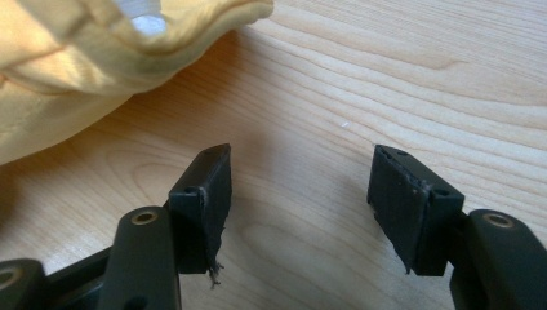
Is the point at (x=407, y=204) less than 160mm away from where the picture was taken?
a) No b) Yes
b
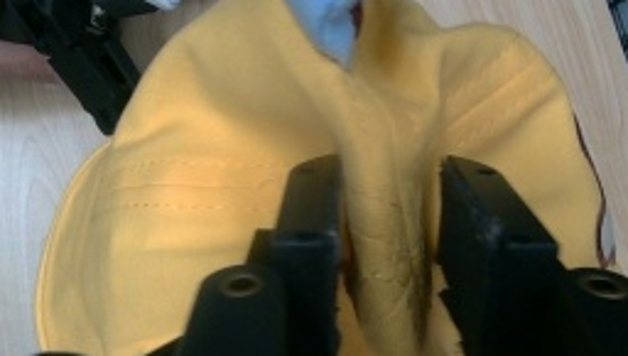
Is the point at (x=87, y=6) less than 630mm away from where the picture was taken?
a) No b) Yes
b
